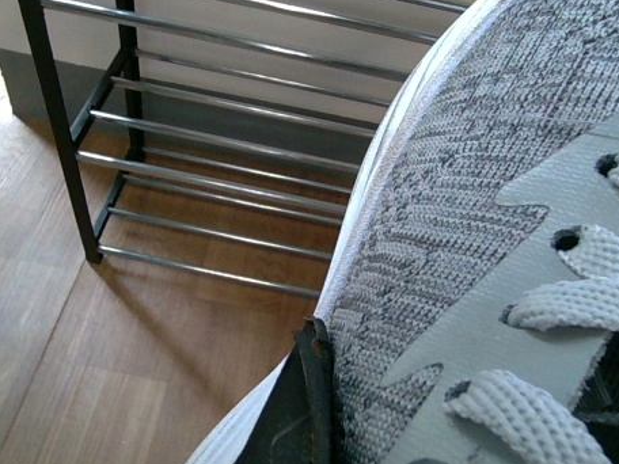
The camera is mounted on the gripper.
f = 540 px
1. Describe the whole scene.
A grey and white lace-up shoe fills the right side of the view, with a dark gripper part touching it near the bottom. Behind it, an empty-looking rack with a black frame and shiny metal bars stands on a brown wood-look floor next to a pale wall.
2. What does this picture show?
It shows a close-up of a grey knit shoe with white laces, with a metal rack standing on a wooden floor behind it.
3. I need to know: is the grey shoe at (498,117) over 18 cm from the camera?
no
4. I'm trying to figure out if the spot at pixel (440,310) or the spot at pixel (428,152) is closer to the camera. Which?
spot at pixel (440,310)
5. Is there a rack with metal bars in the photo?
Yes, a rack with metal bars is in view.
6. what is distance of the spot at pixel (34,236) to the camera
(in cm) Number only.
70.6
